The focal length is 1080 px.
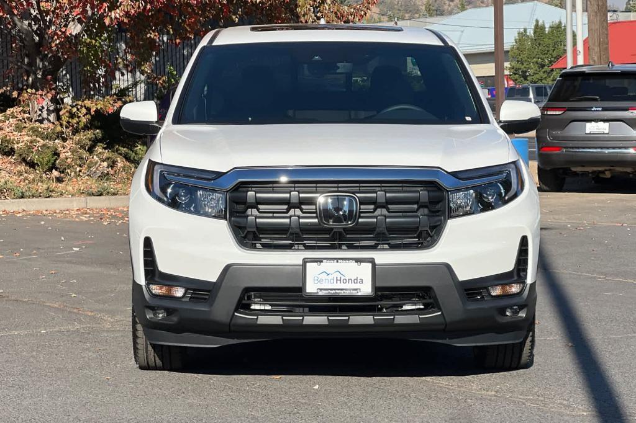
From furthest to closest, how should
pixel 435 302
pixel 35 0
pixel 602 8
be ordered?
1. pixel 602 8
2. pixel 35 0
3. pixel 435 302

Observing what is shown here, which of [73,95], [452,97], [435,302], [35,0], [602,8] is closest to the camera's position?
[435,302]

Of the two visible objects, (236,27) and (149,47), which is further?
(149,47)

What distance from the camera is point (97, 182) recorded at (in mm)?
15844

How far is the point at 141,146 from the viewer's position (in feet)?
62.3

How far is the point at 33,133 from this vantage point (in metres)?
16.6

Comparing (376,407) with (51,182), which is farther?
(51,182)

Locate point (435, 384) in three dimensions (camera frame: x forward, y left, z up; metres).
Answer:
(5.56, -0.60, -0.89)

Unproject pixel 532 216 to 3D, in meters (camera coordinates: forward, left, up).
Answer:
(5.36, -1.07, -0.03)

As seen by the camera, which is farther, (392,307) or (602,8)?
(602,8)

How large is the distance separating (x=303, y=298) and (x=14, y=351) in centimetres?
209

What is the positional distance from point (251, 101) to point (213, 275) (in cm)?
157

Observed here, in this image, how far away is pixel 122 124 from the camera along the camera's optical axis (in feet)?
20.9

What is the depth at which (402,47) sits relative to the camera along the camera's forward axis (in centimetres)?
674

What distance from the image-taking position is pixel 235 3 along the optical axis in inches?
735

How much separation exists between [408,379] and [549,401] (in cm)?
80

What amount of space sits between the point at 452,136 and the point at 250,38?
1732 millimetres

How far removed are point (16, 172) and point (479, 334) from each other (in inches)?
468

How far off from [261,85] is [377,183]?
5.22 ft

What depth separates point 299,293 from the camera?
5055 millimetres

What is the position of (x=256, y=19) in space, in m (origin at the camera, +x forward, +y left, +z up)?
(19.50, 1.11, 3.47)

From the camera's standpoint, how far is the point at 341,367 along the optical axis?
19.4ft

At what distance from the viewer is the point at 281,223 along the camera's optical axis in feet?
16.6
